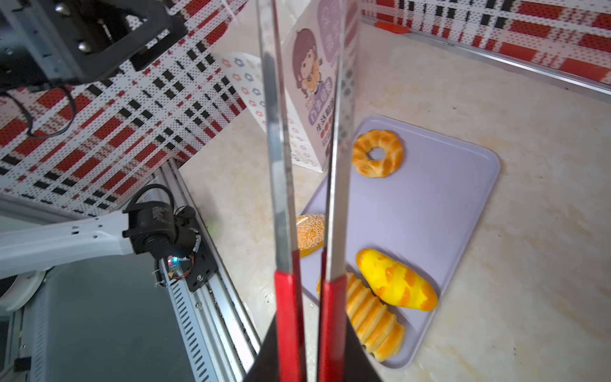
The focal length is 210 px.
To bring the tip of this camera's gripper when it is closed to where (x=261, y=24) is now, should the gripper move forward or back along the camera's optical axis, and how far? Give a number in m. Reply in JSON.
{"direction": "back", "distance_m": 0.039}

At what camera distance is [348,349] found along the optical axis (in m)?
0.062

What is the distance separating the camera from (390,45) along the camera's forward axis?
23.01 inches

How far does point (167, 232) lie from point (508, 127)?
65.9cm

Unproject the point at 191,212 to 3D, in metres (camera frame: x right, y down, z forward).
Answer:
(-0.301, 0.062, 0.543)

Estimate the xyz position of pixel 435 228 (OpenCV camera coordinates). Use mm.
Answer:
(214, 66, 364)

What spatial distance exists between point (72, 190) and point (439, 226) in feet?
2.894

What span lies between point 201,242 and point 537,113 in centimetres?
72.0

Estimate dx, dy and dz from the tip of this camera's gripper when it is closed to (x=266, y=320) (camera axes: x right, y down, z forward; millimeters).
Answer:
(-79, 178, 296)

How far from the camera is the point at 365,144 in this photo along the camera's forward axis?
1.467ft

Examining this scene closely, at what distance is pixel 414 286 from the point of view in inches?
12.13

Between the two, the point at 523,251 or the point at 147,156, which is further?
the point at 147,156

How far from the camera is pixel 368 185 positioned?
433mm

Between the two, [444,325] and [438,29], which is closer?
[444,325]

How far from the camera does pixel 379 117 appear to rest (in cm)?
48.9

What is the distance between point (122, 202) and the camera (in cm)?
66.8

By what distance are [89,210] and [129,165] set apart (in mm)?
170

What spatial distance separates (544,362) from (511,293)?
0.074 meters

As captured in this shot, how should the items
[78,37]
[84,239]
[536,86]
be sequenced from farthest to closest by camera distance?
[536,86], [84,239], [78,37]

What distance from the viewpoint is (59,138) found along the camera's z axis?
499 millimetres

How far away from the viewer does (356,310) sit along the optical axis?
0.310 meters

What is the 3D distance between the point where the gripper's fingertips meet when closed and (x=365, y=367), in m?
0.039

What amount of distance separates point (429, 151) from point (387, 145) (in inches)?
3.24

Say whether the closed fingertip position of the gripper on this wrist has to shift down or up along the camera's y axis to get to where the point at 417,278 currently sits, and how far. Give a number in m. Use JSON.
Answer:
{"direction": "down", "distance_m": 0.076}

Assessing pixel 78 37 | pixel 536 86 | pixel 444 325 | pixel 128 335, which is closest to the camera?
pixel 78 37

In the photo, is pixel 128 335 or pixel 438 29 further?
pixel 438 29

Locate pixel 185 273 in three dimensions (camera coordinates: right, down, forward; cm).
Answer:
(-27.2, 17.9, 46.7)
